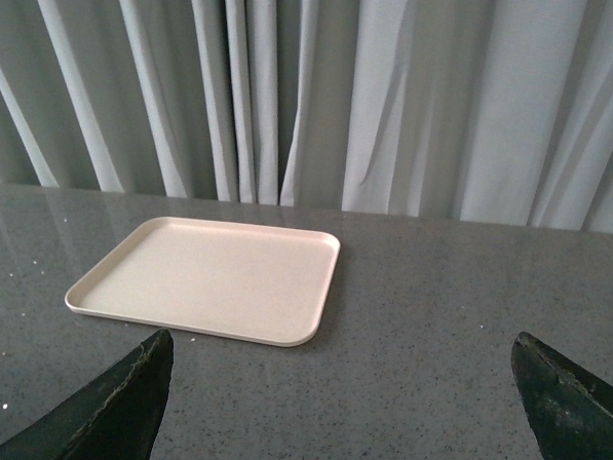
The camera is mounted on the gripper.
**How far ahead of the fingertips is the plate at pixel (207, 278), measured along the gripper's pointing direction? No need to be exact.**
About 36 cm along the axis.

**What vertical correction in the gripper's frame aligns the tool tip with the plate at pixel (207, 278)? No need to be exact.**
Move 22 cm down.

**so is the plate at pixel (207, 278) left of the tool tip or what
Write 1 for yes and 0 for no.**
1

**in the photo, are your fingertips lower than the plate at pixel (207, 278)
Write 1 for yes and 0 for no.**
1.

